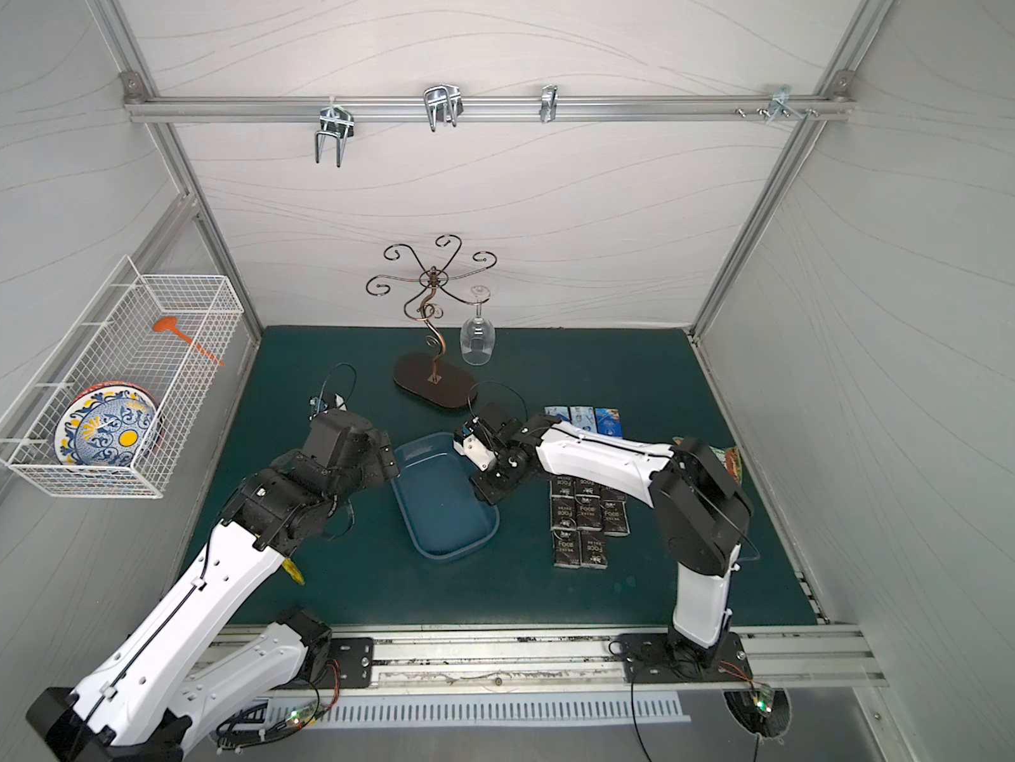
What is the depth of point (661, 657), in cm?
75.2
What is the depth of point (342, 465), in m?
0.537
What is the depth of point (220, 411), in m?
1.102
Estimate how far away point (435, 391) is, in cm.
110.3
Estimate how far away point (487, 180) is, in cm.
94.1
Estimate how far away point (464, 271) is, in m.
0.895
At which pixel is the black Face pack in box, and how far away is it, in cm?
(566, 548), 85.3 cm
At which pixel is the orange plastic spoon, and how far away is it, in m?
(169, 323), 0.796 m
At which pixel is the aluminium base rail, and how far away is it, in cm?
(515, 655), 76.8 cm
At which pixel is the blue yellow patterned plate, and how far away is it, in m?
(110, 423), 0.636 m
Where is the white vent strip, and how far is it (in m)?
(340, 711), 0.715 m
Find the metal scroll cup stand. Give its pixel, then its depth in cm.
(421, 377), 110.6 cm
